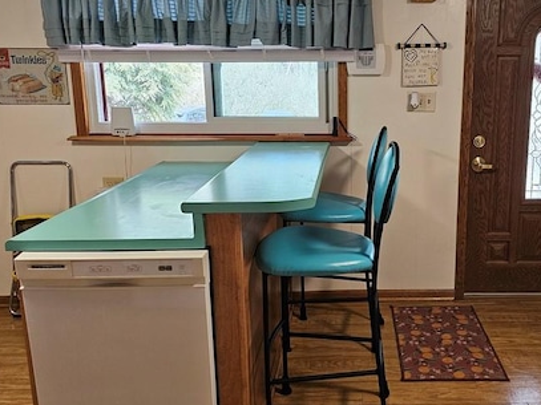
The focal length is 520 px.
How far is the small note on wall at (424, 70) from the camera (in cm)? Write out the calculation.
Edges: (401, 67), (441, 67)
True size ≈ 23.7 cm
Size in pixels = 441 − 401 = 40 px
Depth = focal length × true size ÷ size in pixels = 520 × 23.7 ÷ 40 = 308.1 cm
